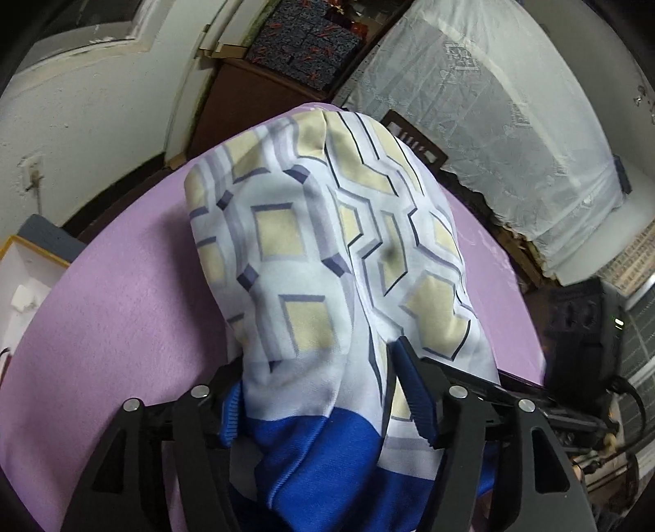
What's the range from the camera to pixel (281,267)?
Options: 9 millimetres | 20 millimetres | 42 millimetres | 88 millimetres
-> 88 millimetres
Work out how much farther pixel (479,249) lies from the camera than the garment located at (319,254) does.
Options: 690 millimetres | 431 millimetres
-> 431 millimetres
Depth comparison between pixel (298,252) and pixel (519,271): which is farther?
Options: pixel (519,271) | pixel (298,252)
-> pixel (519,271)
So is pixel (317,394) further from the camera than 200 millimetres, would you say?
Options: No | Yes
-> No
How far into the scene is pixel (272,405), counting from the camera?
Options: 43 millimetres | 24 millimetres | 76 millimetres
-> 76 millimetres
